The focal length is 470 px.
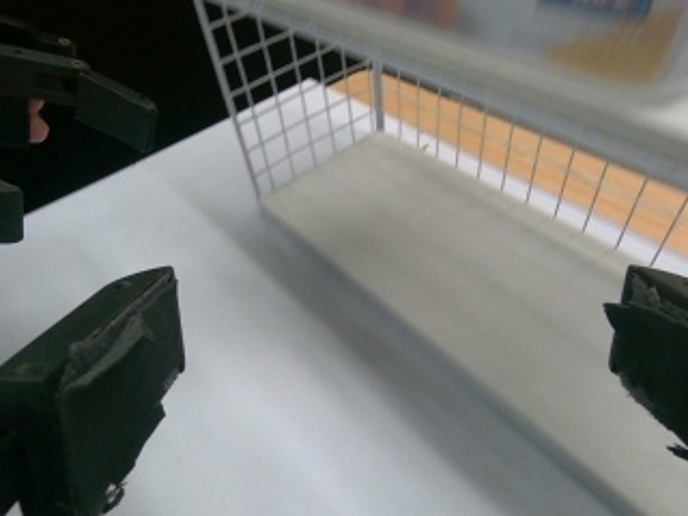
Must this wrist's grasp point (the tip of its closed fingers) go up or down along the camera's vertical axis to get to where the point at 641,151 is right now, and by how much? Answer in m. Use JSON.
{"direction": "up", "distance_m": 0.037}

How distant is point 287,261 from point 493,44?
0.265 meters

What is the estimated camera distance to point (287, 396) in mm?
307

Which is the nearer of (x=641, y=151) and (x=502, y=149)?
(x=641, y=151)

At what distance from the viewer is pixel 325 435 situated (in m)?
0.286

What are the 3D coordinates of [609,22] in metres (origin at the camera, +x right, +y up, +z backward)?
(0.073, 0.064, -0.125)

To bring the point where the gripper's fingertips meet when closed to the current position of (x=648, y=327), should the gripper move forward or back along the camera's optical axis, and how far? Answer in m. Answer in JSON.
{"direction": "back", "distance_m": 0.033}

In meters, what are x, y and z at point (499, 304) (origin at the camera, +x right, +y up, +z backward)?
(0.107, -0.032, -0.317)

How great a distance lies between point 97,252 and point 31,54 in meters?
0.237

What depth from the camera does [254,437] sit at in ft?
0.952

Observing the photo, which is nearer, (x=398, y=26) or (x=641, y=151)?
(x=641, y=151)

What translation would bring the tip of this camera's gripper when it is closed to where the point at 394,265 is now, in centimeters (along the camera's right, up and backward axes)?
(2.7, 0.1, -24.3)

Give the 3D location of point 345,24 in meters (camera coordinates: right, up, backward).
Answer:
(0.001, 0.103, -0.206)

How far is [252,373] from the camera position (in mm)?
322

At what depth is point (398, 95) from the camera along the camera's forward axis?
562 mm

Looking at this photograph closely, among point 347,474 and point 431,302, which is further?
point 431,302

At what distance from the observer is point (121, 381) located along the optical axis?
0.071m

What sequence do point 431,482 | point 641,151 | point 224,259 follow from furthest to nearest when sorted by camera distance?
point 224,259, point 431,482, point 641,151

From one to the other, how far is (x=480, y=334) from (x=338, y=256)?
4.92 inches

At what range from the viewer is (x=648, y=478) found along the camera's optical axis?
23.2 cm

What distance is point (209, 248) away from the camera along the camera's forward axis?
1.353ft

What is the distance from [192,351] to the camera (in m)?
0.340

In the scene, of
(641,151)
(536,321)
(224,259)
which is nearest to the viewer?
(641,151)

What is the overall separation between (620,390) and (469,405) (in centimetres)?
8.6

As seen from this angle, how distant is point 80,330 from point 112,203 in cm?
45.4

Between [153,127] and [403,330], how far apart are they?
0.659ft

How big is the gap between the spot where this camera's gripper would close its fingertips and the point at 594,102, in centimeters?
8.5
